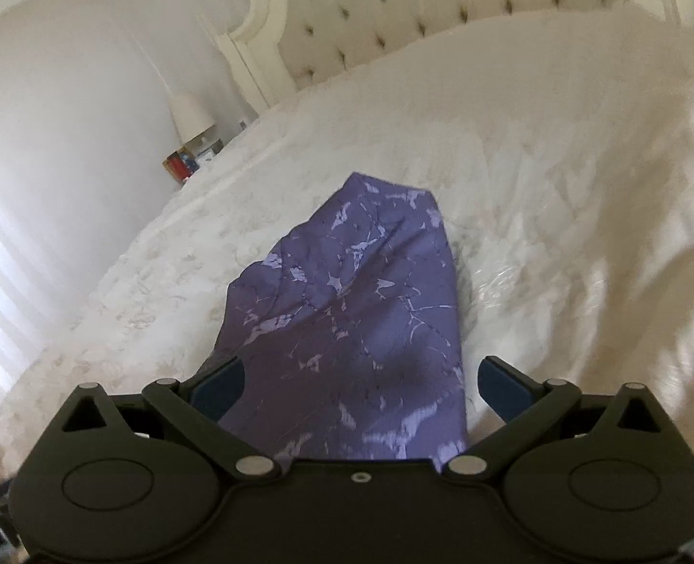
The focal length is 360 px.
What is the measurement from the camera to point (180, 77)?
1.604m

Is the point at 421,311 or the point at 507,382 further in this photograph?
the point at 421,311

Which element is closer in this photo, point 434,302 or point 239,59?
point 434,302

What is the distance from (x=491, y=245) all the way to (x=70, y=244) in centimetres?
174.2

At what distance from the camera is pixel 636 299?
17.6 centimetres

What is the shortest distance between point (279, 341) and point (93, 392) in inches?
7.69

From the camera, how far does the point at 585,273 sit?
228mm

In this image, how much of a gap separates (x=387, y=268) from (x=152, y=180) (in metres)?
1.821

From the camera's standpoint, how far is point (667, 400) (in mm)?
113

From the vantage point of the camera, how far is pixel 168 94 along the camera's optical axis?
5.439ft

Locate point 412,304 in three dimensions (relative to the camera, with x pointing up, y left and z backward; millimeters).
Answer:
(-15, -43, -235)

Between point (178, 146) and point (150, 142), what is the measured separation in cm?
17.2

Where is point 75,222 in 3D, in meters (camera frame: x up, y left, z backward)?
(0.268, 1.281, -1.328)

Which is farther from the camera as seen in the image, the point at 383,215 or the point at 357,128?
the point at 357,128

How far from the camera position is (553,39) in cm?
62.0

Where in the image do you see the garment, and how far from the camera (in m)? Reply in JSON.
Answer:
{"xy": [354, 308], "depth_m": 0.253}

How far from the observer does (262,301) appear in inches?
12.29

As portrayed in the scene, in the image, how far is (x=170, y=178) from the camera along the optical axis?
68.81 inches
